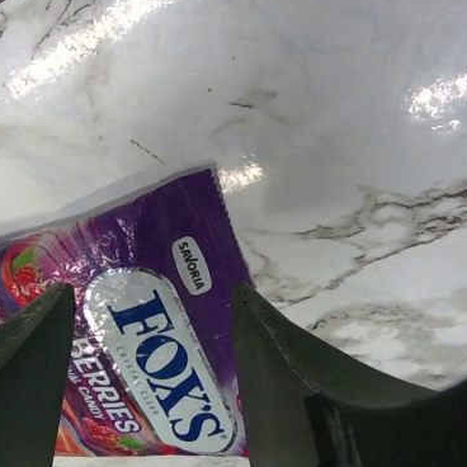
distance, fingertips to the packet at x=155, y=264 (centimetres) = 2.2
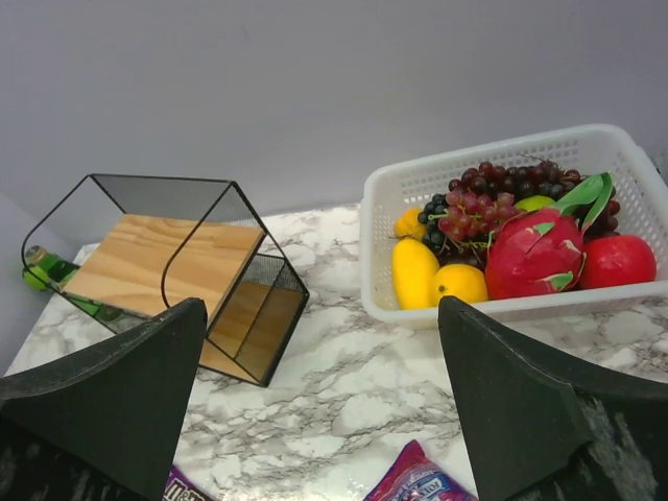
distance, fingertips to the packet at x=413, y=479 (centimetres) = 36.2
